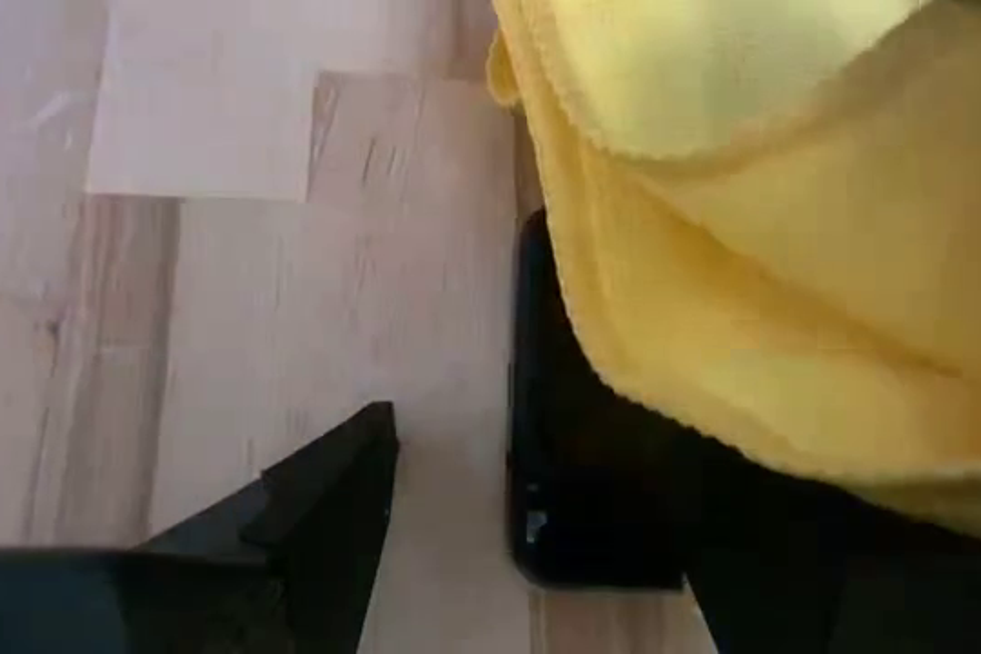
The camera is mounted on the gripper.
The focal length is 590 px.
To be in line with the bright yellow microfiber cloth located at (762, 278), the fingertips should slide 30 mm to the right.
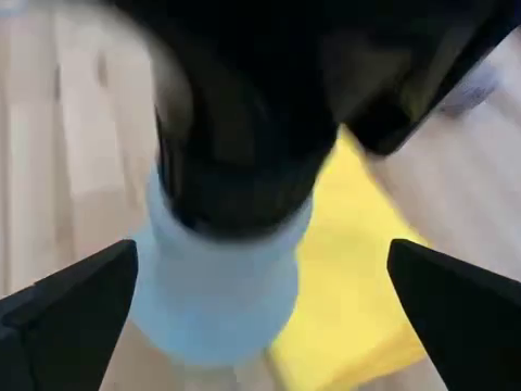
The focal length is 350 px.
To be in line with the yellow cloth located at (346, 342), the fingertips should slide 68 mm to the right.
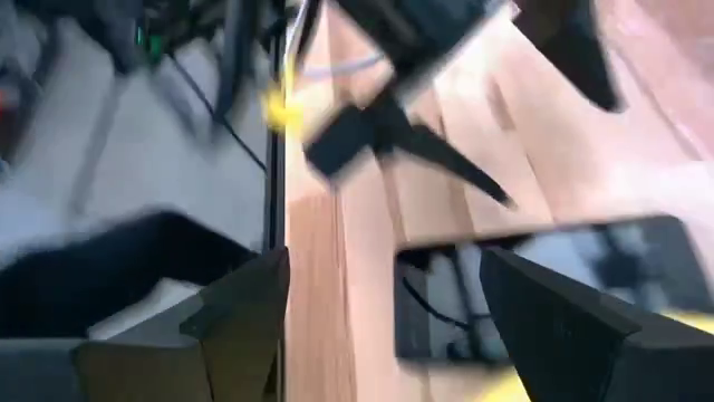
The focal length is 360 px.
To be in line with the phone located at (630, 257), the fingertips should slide 135 mm to the right.
